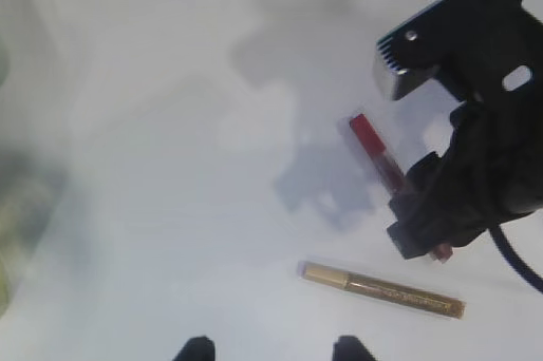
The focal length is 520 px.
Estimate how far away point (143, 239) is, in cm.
37.0
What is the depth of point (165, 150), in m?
0.37
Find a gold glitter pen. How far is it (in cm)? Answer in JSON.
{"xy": [344, 280], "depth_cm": 38.4}
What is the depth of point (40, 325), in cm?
35.9
